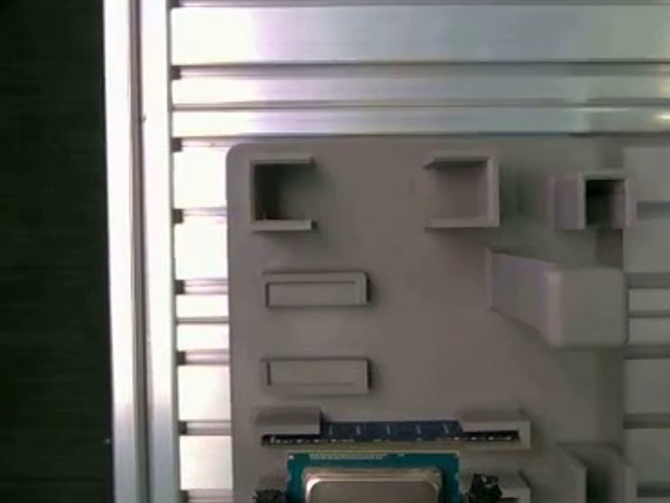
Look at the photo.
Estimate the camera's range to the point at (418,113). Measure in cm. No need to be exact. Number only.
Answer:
40
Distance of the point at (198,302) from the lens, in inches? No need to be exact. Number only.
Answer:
16
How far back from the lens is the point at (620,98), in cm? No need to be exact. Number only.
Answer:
40
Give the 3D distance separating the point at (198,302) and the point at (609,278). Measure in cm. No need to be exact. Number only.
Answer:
23
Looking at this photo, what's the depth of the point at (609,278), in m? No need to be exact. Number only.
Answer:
0.26
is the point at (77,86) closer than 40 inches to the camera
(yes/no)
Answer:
No
